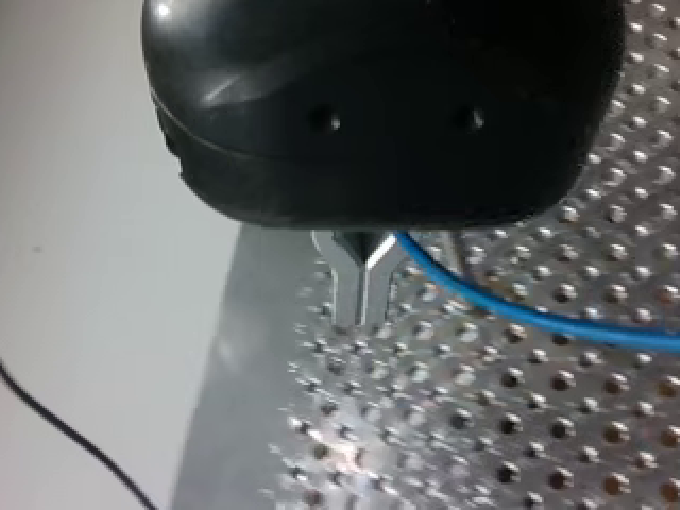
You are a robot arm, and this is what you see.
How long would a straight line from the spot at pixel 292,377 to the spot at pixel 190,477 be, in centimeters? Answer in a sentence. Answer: The 3D distance between the spot at pixel 292,377 and the spot at pixel 190,477 comes to 6.8 centimeters.
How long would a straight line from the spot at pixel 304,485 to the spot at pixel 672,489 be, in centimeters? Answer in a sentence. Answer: The 3D distance between the spot at pixel 304,485 and the spot at pixel 672,489 comes to 14.8 centimeters.
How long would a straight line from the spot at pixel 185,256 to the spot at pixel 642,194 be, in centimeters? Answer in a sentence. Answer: The 3D distance between the spot at pixel 185,256 and the spot at pixel 642,194 comes to 24.4 centimeters.
